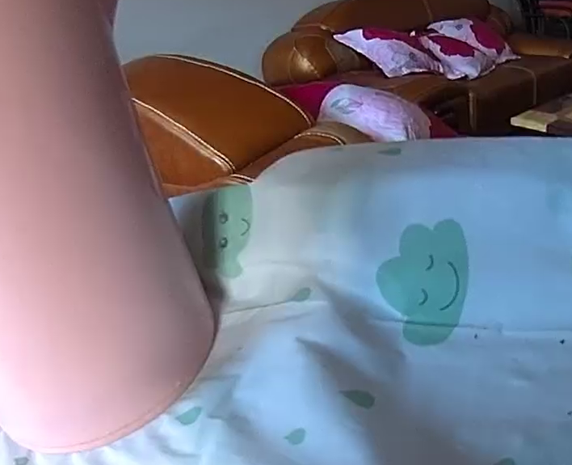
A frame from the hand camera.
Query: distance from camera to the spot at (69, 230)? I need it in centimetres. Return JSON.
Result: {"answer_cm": 18.0}
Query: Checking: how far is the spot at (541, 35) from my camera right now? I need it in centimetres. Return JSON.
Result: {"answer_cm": 306.2}
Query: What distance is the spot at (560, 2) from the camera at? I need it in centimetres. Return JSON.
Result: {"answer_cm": 311.6}
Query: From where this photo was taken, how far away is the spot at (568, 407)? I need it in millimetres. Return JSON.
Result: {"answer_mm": 165}
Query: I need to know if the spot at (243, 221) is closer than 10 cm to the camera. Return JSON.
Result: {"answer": false}
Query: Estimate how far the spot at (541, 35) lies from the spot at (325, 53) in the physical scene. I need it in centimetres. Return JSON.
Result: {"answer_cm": 188.3}
